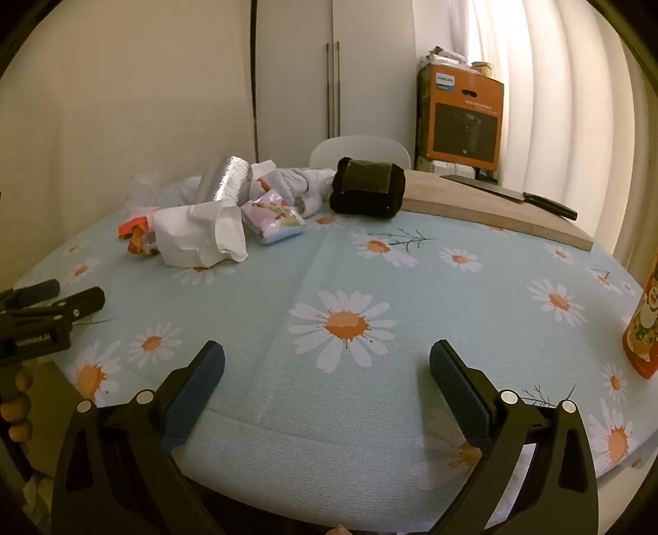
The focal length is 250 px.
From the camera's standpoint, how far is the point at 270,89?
4.055 feet

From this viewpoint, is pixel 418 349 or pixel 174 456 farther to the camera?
pixel 418 349

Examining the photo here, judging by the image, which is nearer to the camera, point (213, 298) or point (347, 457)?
point (347, 457)

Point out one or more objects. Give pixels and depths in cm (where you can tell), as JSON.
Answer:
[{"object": "black roll", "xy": [369, 191], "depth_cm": 24.6}, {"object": "knife", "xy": [513, 196], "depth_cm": 35.0}, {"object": "orange can", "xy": [643, 325]}, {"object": "white paper", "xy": [201, 238], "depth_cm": 17.7}, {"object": "pink printed wrapper", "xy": [274, 218], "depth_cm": 21.8}, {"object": "wooden cutting board", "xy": [494, 209], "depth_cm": 28.3}]

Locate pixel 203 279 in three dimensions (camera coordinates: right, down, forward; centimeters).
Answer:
(-9.2, 0.3, 17.9)

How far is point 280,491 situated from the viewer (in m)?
0.065

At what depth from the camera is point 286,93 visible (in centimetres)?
124.4

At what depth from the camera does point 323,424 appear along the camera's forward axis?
90 mm

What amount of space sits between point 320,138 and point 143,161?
115.8cm

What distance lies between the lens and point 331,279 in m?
0.178

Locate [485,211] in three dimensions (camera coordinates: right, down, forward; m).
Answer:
(0.210, -0.083, 0.272)

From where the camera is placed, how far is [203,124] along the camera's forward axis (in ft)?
2.213

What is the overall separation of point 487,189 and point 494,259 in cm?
26.7

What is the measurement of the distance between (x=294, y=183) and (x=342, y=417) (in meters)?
0.223

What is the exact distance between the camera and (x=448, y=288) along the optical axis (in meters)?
0.166

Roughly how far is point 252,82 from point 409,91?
0.968m

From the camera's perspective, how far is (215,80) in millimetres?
684

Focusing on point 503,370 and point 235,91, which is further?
point 235,91
